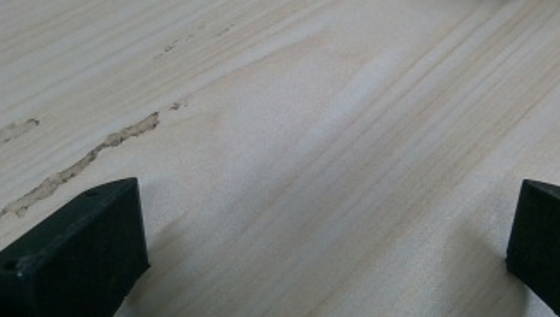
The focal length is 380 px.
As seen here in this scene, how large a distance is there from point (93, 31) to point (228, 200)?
0.09 metres

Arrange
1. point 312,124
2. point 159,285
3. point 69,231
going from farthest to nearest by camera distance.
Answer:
point 312,124
point 159,285
point 69,231

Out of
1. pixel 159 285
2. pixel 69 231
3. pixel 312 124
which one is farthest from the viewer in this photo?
pixel 312 124

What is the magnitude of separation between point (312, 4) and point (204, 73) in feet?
0.16

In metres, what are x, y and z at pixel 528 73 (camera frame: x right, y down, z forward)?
(0.084, -0.029, 0.123)

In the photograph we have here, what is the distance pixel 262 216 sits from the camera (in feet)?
0.34

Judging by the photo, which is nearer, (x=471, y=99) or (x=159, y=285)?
(x=159, y=285)

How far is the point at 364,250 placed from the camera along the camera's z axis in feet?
0.32

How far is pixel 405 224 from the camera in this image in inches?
3.95

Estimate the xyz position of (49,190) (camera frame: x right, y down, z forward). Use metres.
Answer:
(-0.066, 0.009, 0.109)

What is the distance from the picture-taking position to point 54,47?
13.5 centimetres

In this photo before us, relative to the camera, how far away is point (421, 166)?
108 mm

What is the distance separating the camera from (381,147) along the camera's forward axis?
0.11 meters

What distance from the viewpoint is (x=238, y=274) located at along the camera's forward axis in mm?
96

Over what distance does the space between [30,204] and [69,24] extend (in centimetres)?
7.0

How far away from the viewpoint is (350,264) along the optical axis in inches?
3.77

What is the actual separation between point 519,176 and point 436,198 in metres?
0.03

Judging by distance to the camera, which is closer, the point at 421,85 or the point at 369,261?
the point at 369,261

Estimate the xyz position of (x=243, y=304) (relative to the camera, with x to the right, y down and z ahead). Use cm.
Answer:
(-0.9, 3.6, 9.2)

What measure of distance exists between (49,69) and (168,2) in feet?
0.16

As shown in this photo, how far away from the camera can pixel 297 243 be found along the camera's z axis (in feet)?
0.32

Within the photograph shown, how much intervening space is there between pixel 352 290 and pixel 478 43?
0.10 metres

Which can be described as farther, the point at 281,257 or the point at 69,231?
the point at 281,257
